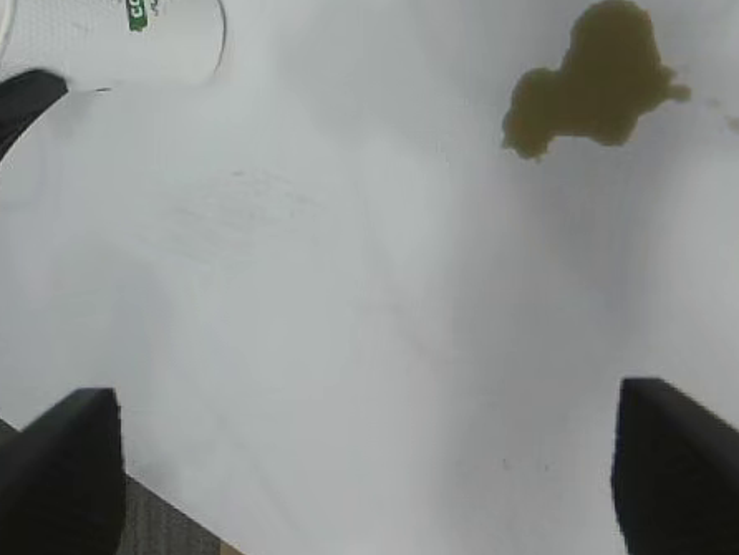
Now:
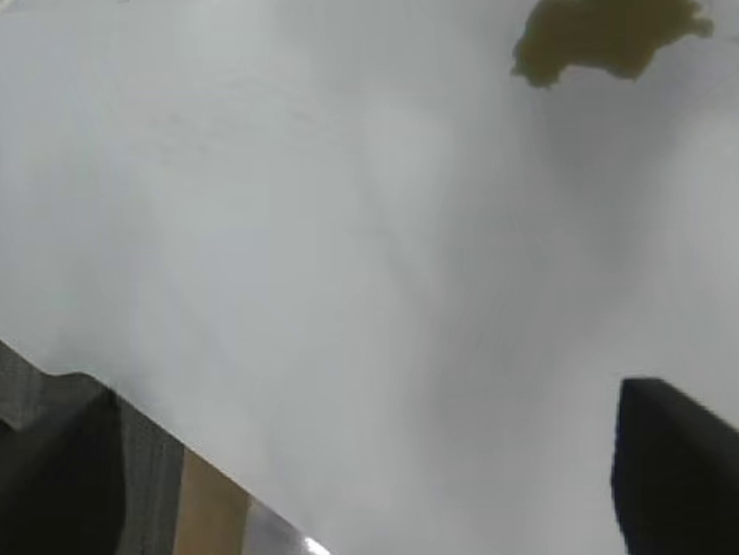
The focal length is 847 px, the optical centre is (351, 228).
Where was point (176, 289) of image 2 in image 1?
[195, 374]
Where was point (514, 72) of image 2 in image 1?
[504, 144]
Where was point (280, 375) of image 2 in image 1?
[301, 455]
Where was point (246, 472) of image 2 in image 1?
out of view
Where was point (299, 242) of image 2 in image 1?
[311, 321]
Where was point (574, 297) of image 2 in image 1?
[582, 360]
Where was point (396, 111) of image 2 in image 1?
[396, 189]
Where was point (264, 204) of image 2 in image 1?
[275, 286]
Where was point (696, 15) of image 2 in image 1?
[673, 82]
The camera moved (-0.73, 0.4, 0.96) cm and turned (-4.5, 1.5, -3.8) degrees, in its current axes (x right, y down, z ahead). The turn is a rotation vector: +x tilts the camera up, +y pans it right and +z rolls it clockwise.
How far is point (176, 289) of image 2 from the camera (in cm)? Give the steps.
Match in image 1: (195, 374)
Lens distortion: small
With the camera's turn undone = (195, 374) rotated by (4.5, -1.5, 3.8) degrees = (167, 296)
Disparity in x = 167 − 176 = -9 px, too small to triangulate
Estimated depth ≈ 46.2 cm
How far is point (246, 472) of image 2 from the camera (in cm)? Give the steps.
Match in image 1: out of view, so can't triangulate
Estimated depth ≈ 44.4 cm
